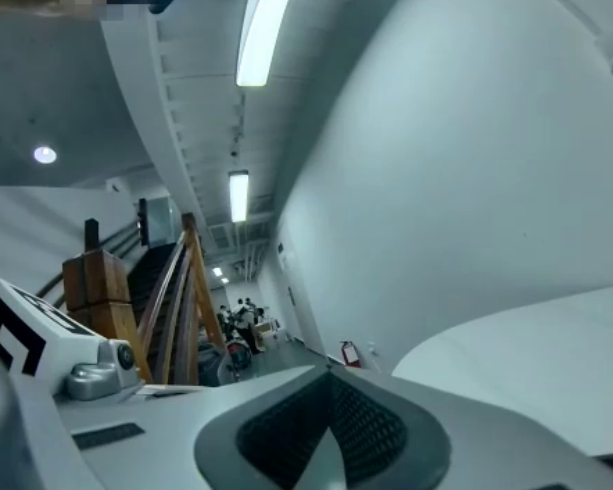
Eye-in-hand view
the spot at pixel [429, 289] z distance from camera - 92.4 centimetres
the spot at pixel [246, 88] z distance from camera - 144.9 centimetres
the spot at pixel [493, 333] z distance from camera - 40.9 centimetres
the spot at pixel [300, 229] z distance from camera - 243.3 centimetres
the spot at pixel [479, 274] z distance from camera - 66.4 centimetres
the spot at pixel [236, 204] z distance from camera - 255.7 centimetres
